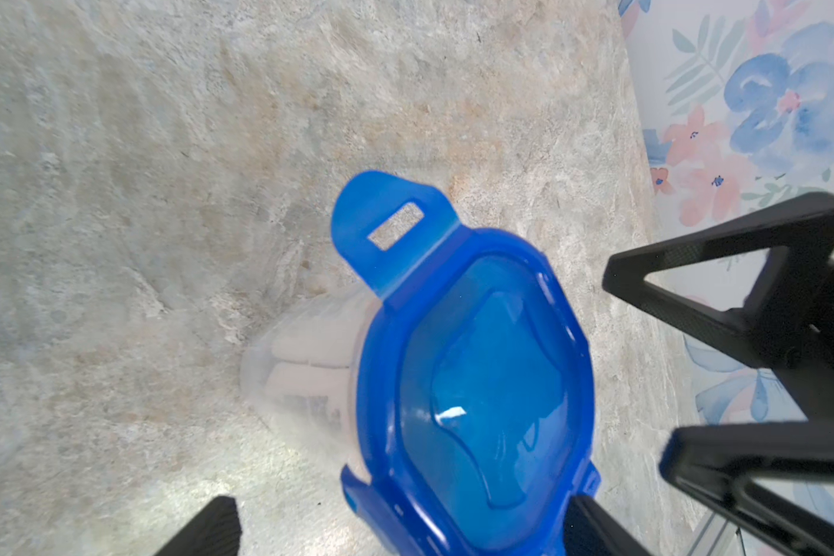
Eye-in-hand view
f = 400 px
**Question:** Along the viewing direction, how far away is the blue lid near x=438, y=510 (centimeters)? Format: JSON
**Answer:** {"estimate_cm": 8.8}

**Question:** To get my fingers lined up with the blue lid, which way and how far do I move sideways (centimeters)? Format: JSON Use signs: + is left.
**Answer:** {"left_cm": -0.7}

